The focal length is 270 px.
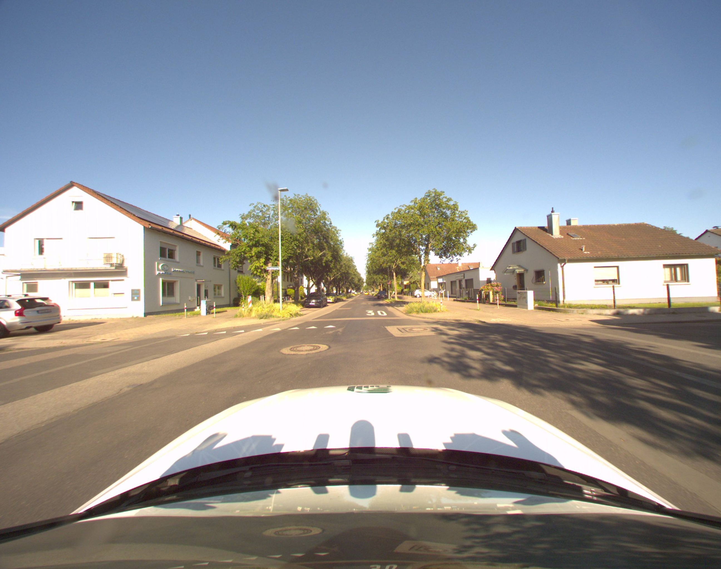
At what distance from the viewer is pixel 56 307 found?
12.9m

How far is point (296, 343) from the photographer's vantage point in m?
7.76

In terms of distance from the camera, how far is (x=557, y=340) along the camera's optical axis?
7108mm

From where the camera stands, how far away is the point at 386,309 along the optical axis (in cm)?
2287

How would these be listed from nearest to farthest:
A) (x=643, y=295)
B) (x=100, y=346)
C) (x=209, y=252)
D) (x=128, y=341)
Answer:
(x=100, y=346) < (x=128, y=341) < (x=643, y=295) < (x=209, y=252)

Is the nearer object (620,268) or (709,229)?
(620,268)

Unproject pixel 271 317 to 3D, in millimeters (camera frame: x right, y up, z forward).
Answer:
(-5693, -2108, 16362)

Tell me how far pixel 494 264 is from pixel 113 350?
2690 cm

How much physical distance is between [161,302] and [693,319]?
29.1 meters

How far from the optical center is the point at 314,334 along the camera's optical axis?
31.2ft

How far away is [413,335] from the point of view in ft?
28.9

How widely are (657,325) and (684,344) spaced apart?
4.32m

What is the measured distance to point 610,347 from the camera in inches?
244

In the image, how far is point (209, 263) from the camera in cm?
2638

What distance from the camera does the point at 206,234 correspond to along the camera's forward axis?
3072 cm

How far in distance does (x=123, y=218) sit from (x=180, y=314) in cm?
725

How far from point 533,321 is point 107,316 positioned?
81.9 ft

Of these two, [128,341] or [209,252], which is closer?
[128,341]

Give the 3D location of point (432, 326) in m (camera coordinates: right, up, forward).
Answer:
(2.62, -1.70, 10.63)

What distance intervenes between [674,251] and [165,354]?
27087 millimetres

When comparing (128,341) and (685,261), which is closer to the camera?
(128,341)

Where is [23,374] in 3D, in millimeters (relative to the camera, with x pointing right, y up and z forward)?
(-7274, -1935, 5742)

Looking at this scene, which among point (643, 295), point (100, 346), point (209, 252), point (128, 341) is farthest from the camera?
point (209, 252)
